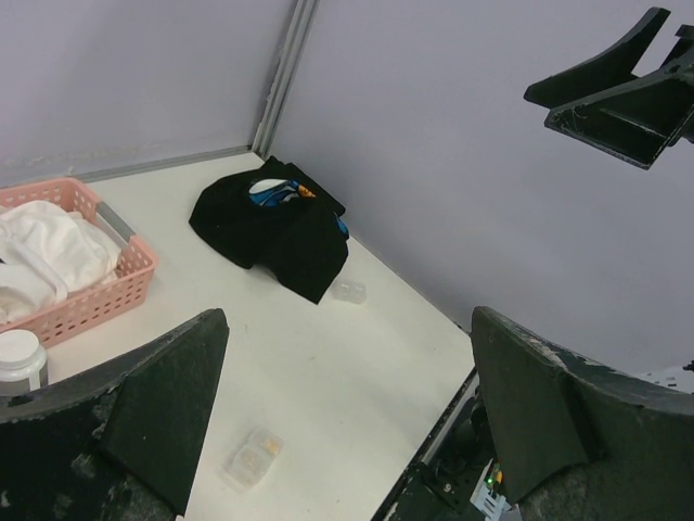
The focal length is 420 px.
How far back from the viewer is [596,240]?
73.0cm

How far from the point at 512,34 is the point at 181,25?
0.558 meters

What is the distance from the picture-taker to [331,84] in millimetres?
912

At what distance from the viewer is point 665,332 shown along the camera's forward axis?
0.722 meters

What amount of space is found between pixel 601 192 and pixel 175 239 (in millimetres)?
722

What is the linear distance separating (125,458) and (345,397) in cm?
57.4

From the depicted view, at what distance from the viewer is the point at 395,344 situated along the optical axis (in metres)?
0.752

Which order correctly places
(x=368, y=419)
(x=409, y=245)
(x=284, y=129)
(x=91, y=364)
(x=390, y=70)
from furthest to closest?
1. (x=284, y=129)
2. (x=409, y=245)
3. (x=390, y=70)
4. (x=368, y=419)
5. (x=91, y=364)

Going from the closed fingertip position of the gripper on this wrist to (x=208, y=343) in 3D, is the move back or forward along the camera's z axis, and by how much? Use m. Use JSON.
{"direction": "back", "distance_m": 0.020}

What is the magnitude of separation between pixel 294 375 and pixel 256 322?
0.340 ft

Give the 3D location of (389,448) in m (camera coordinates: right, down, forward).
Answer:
(0.052, 0.269, 0.600)

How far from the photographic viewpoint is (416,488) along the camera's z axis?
0.569m

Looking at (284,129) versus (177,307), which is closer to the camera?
(177,307)

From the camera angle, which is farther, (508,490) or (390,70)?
(390,70)

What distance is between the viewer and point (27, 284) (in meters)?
0.449

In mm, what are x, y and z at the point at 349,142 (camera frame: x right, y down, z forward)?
(-9, -259, 938)

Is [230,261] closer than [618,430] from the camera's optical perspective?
No

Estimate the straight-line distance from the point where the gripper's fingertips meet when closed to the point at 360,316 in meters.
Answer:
0.623

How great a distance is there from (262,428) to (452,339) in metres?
0.423

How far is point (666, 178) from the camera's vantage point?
0.647 m

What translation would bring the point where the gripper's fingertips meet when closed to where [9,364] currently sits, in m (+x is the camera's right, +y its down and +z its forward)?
(-0.328, 0.081, 0.253)

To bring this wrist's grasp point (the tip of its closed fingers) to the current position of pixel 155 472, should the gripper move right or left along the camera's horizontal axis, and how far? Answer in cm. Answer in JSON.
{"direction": "left", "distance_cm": 4.2}

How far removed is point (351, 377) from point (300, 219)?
0.288m

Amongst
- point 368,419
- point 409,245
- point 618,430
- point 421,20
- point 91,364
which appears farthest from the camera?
point 409,245

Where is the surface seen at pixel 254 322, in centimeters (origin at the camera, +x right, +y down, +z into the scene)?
(-15.5, 9.8, 66.0)

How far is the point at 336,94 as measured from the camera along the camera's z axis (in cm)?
91.4

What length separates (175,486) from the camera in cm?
10.4
